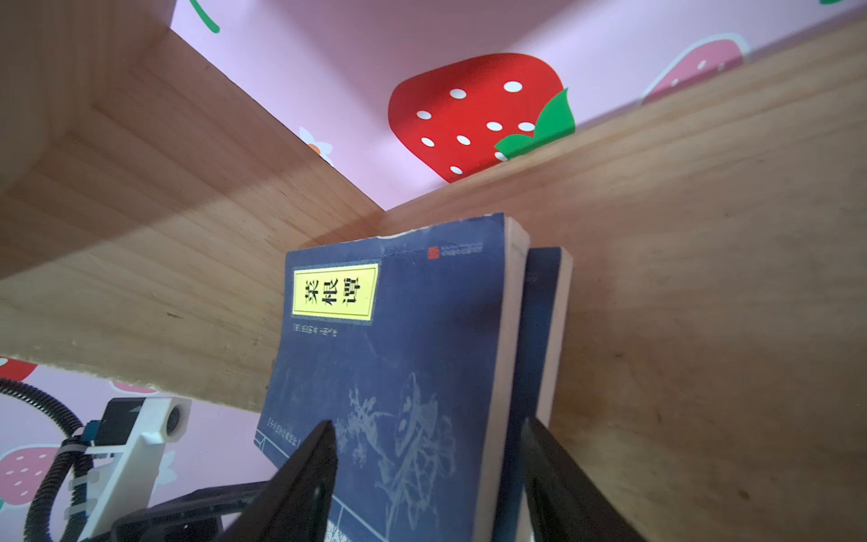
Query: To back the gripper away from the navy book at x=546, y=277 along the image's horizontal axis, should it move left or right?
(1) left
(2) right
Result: (1)
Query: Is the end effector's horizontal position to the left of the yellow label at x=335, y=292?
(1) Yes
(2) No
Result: (2)
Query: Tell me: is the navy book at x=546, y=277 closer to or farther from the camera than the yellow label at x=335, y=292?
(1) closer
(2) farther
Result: (1)
